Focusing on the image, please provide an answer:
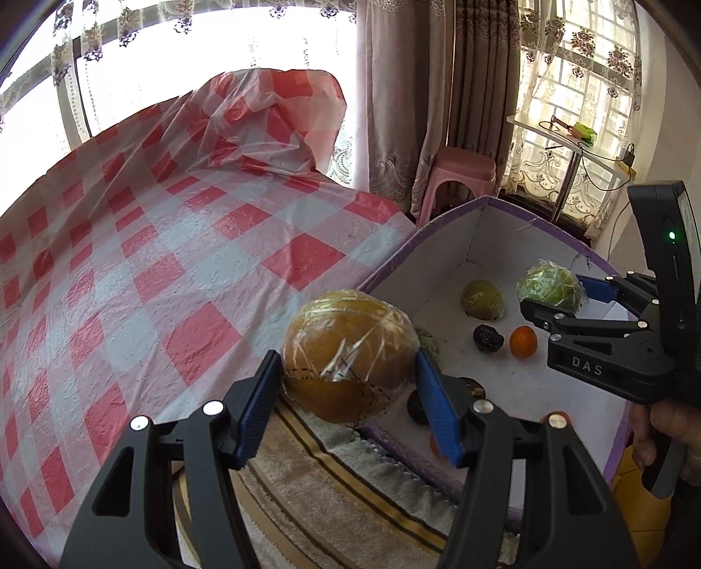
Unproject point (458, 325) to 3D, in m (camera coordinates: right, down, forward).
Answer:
(0.135, 0.046, 0.314)

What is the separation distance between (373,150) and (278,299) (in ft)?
3.272

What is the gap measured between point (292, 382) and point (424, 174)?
3.706 feet

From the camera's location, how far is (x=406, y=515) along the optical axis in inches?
4.15

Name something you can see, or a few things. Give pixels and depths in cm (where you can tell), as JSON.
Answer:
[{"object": "small glass table", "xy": [565, 136]}, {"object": "striped towel", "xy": [342, 490], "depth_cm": 11.6}, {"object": "pink stool", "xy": [460, 171], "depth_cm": 96.6}]

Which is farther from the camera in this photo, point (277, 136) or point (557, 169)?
point (557, 169)

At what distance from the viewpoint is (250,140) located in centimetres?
36.0

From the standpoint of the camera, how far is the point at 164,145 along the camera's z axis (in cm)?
39.8

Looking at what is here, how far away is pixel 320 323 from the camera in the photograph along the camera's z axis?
0.106 meters

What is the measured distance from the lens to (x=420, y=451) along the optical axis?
0.215 metres

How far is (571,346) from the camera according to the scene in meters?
0.108

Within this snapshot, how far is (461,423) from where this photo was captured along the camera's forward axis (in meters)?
0.070

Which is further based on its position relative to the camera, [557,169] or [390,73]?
[557,169]

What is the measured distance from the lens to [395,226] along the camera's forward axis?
0.262 meters

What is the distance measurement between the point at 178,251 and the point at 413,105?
97.4 centimetres

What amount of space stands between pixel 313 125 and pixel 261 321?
0.310 m

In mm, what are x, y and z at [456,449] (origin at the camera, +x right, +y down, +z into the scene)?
(31, 46, 63)

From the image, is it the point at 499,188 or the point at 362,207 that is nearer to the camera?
the point at 362,207
